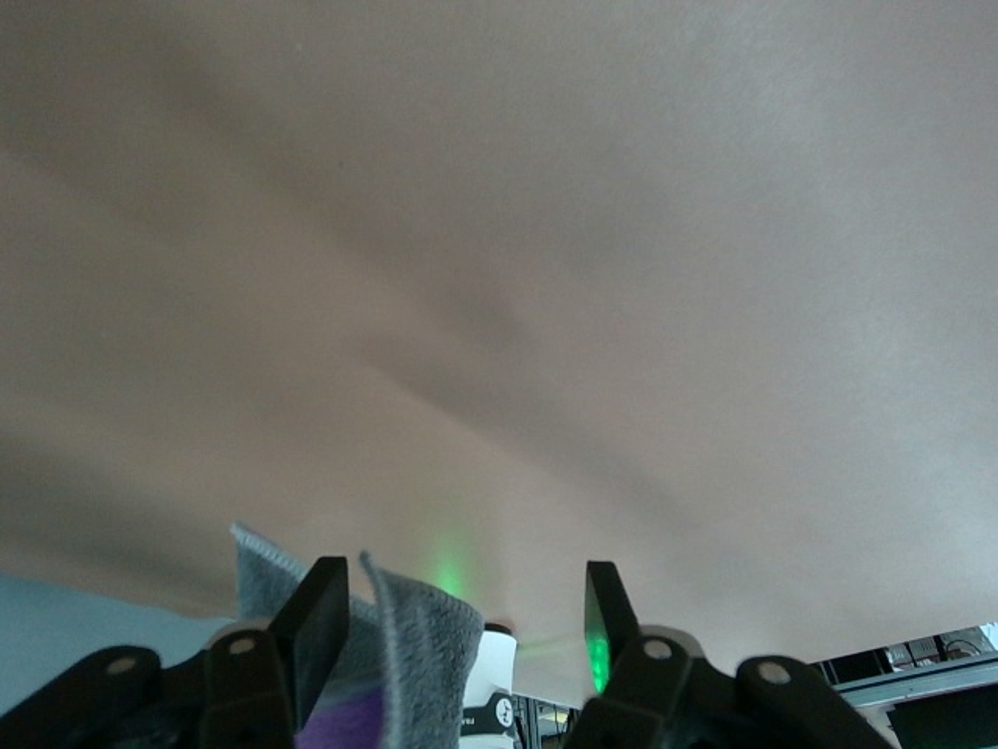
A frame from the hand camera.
Which way to the towel seen at 421,640 from the tool tip, left or right?
=> left
